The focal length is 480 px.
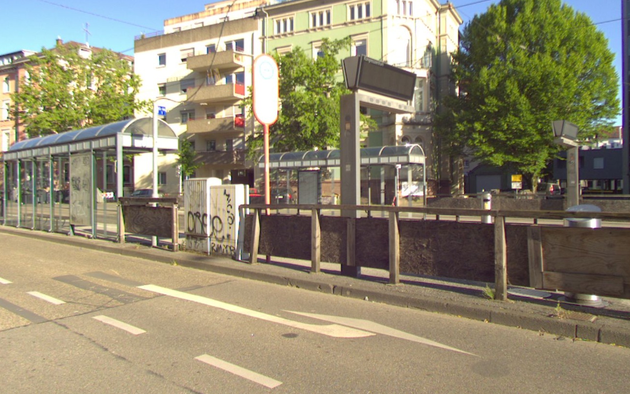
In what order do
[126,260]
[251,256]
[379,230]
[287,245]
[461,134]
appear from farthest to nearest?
[461,134] > [126,260] > [251,256] > [287,245] > [379,230]

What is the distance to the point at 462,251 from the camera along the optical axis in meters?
5.90

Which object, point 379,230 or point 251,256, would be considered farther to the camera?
point 251,256

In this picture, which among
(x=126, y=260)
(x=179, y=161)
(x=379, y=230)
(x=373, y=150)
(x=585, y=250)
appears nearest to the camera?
(x=585, y=250)

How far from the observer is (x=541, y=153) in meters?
32.7

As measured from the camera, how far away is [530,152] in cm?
3074

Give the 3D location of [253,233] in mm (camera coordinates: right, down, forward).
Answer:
(-1054, 616, 8350)

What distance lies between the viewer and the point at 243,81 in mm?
41259

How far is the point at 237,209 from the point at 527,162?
26.8 meters

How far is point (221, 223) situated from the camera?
29.7 feet

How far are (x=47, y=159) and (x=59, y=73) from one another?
101 feet

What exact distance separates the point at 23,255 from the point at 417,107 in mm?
8855

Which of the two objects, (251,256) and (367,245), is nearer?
(367,245)

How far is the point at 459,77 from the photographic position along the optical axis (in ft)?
118

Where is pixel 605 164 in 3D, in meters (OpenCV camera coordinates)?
(38.24, -4.09, 63.53)

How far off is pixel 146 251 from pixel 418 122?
90.6ft

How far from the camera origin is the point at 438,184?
40.1m

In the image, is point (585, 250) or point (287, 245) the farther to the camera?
point (287, 245)

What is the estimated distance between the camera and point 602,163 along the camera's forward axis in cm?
6395

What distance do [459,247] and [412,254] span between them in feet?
2.11

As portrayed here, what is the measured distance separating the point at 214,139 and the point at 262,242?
35.9m

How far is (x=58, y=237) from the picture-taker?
13.2m

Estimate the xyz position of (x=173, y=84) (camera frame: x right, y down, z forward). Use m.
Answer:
(-13.20, -10.28, 45.07)
